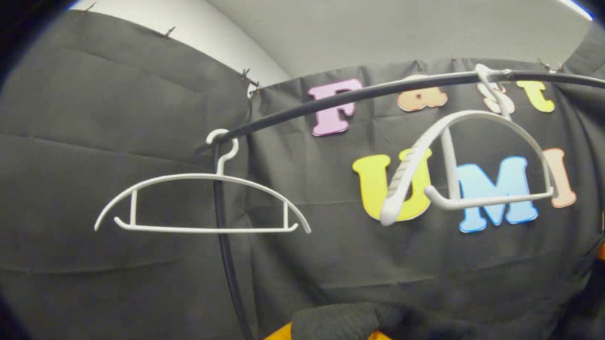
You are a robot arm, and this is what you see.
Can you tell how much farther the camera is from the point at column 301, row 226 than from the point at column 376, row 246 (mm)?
140
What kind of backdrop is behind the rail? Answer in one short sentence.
The backdrop is a dark, creased fabric sheet.
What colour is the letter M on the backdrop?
Light blue
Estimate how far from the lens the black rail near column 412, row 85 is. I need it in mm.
261
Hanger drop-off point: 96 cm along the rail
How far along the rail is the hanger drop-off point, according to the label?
96 cm
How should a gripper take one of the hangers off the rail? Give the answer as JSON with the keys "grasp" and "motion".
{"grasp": "hold the hanger gently near the base of its hook", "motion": "lift until the hook clears the rail, then move it away"}
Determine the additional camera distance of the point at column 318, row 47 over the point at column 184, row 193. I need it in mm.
1696
